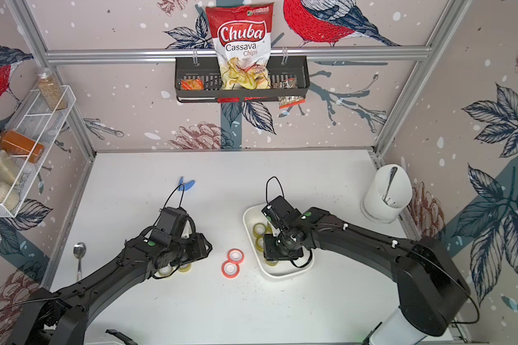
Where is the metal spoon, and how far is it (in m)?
(80, 250), 0.940 m
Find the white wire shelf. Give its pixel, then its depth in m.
(26, 146), 0.733 m
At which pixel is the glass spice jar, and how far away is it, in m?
(51, 93), 0.865 m
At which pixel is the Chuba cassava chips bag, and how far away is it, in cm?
(241, 33), 81.7 cm
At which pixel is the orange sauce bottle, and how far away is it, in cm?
(12, 143), 72.2 cm
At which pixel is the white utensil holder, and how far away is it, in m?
(390, 191), 0.974 m
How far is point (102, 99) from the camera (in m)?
1.09
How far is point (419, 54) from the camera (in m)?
0.94
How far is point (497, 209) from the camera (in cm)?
74.7
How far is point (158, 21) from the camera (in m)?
0.89
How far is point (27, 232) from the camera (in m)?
0.89
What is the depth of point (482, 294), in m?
0.80
